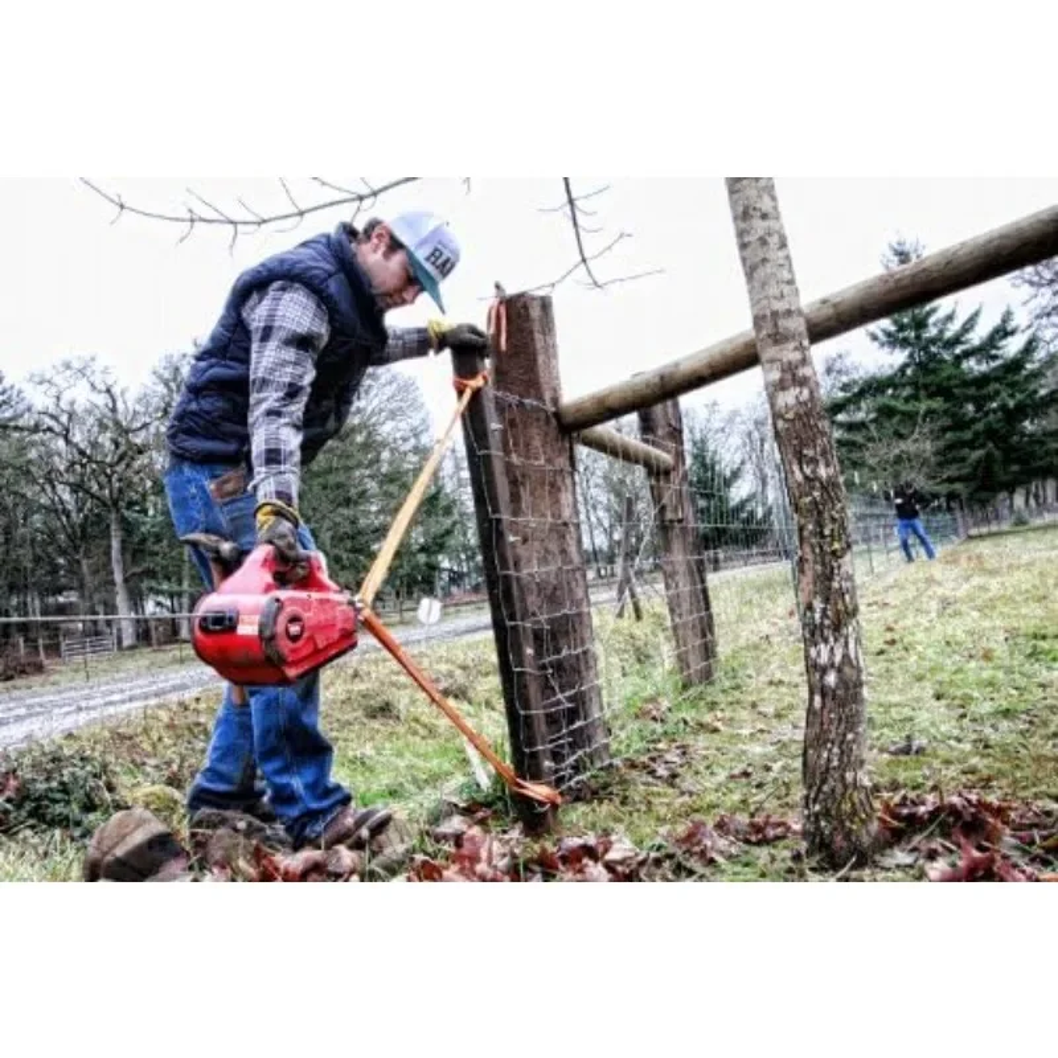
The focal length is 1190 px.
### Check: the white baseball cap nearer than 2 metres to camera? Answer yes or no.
no

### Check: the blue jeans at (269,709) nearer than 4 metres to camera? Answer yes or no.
yes

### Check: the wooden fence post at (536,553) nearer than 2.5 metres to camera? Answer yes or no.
no

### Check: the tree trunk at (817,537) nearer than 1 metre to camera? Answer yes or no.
no

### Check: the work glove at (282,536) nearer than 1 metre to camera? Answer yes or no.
no

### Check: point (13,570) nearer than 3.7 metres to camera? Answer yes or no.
yes

